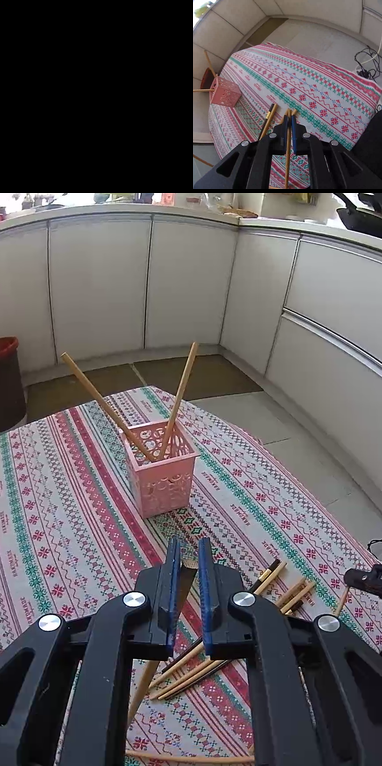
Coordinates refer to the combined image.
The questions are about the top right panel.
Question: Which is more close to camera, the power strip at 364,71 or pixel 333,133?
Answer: pixel 333,133

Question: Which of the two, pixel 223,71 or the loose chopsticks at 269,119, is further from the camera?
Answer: pixel 223,71

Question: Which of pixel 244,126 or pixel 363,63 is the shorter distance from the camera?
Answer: pixel 244,126

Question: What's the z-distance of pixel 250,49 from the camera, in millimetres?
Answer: roughly 351 mm

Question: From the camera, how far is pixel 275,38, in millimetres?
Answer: roughly 699 mm

